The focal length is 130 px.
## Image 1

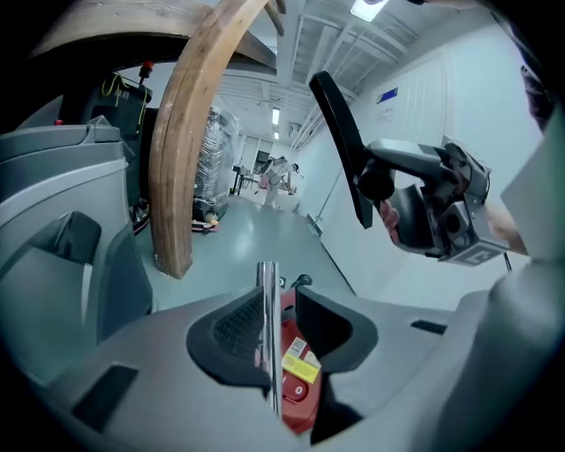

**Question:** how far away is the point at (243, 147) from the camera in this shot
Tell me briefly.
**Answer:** About 504 cm.

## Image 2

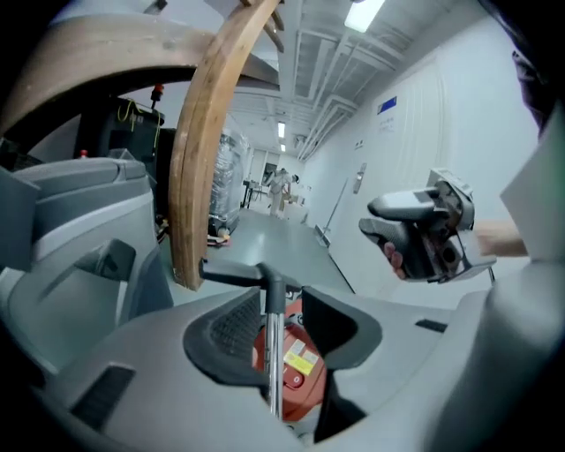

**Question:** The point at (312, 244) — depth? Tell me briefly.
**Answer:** It's roughly 193 cm from the lens.

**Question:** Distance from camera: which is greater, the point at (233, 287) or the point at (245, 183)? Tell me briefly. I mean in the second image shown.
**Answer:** That would be the point at (245, 183).

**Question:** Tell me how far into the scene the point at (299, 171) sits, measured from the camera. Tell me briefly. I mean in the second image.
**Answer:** About 504 cm from the camera.

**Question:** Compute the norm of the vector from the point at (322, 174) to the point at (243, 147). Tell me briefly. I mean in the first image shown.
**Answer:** The distance is about 432 cm.

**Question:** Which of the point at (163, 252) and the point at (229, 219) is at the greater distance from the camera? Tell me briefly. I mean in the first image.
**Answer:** That would be the point at (229, 219).

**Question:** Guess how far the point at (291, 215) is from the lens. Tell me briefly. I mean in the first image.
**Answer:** Somewhere near 248 cm.

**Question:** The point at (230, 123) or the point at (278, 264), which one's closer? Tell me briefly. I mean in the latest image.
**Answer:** The point at (278, 264), it seems.

